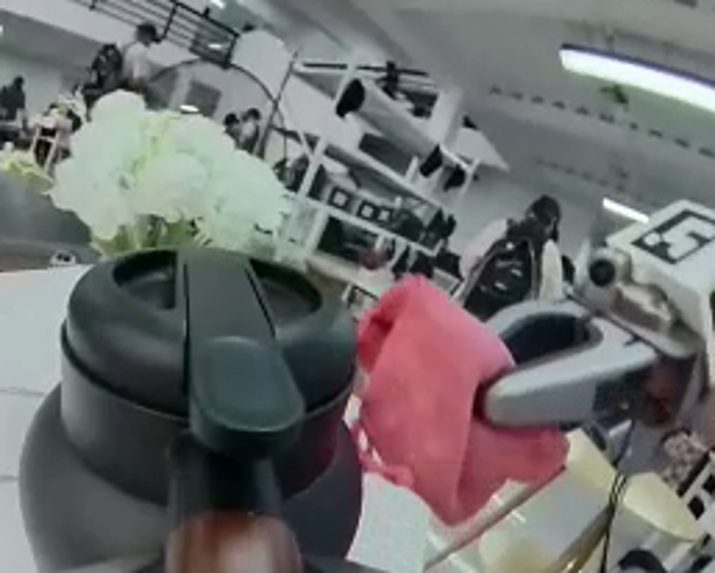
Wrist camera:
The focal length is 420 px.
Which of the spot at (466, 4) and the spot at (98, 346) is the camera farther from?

My answer is the spot at (466, 4).

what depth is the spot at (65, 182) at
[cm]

The depth is 21.4 centimetres.

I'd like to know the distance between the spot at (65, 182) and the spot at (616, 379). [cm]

It's about 33.1 centimetres.

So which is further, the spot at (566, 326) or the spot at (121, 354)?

Probably the spot at (566, 326).

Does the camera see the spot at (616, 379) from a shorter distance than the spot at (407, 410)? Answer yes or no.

No.

